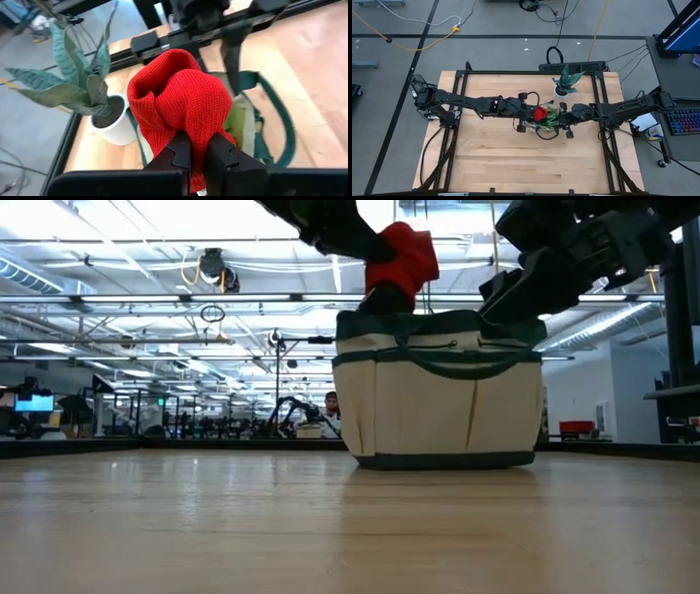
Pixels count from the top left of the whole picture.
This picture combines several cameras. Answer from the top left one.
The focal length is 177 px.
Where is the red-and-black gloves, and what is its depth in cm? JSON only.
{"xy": [182, 111], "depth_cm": 9.1}
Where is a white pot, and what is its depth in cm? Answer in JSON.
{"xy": [111, 128], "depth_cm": 33.4}
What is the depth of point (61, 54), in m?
0.29
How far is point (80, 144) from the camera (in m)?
0.43
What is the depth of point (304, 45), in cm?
37.7
